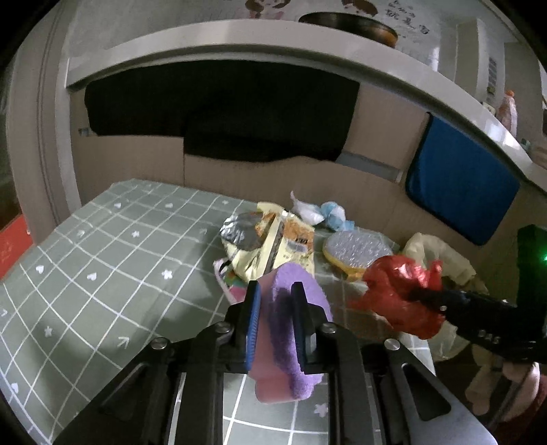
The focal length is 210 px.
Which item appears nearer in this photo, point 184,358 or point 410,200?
point 184,358

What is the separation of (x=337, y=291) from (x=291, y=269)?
136 millimetres

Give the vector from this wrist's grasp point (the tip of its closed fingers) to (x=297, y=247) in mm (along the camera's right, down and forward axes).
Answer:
(29, -12, 140)

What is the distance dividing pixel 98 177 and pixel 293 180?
56.5 centimetres

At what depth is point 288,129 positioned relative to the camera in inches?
12.60

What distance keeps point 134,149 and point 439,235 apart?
74.6 centimetres

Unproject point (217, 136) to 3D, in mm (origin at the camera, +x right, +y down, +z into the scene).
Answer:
(-104, -168, 346)

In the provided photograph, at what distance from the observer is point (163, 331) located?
15.7cm

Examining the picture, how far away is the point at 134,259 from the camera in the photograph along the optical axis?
0.717ft

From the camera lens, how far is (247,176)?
39.1 cm

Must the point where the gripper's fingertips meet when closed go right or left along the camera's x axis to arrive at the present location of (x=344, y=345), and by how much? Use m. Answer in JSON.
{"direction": "right", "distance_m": 0.025}

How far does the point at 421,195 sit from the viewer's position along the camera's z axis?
0.340 m

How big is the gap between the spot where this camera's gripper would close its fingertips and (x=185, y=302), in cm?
11.6

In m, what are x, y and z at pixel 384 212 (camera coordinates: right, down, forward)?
(0.220, -0.035, 0.382)

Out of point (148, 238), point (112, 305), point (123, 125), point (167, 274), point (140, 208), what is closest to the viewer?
point (112, 305)

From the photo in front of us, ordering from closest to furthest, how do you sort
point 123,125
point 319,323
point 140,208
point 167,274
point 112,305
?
1. point 319,323
2. point 112,305
3. point 167,274
4. point 140,208
5. point 123,125

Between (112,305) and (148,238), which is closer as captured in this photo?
(112,305)

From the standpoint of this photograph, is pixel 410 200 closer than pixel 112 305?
No

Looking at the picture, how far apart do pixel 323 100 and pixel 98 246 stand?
40.1 centimetres

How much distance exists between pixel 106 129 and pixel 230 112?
36.0 cm

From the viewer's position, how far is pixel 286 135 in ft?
1.068

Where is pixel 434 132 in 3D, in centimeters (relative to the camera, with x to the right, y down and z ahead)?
(29.0, -17.5, 27.0)

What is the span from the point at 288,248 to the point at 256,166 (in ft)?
0.628

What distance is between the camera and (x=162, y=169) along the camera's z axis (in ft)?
1.338

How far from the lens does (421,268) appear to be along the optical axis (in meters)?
0.157

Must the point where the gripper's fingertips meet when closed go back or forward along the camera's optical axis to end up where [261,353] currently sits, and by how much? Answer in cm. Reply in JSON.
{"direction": "back", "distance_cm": 3.6}

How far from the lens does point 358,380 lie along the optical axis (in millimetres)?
47
